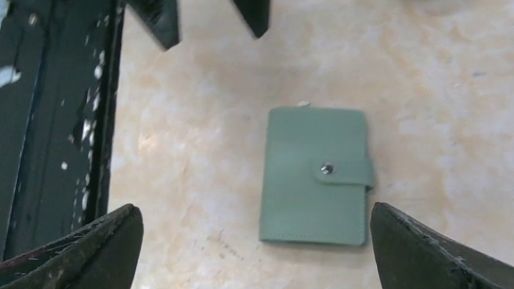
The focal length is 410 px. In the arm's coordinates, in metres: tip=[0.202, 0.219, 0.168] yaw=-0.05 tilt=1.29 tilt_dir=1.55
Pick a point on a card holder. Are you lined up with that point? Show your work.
Card holder: pixel (317, 164)
Where the gripper would land if lowered straight down: (278, 277)
Gap right in the picture: about 0.030 m
Gap up in the picture: about 0.076 m
Picture right, in the arm's axes = (cos(yaw), sin(yaw)) = (cos(-0.05), sin(-0.05)) = (0.999, -0.050)
Picture up, in the arm's axes = (-sin(yaw), cos(yaw)) = (0.050, 0.999)
Move = gap right * picture right + gap up * picture up = 0.030 * (0.999, -0.050) + 0.076 * (0.050, 0.999) = (0.034, 0.074) m
New position = tip + move = (0.202, 0.219) + (0.034, 0.074) = (0.236, 0.293) m
Length of the move = sqrt(0.034^2 + 0.074^2) = 0.081 m
Lined up (within 0.02 m)? 0.081 >= 0.02, so no
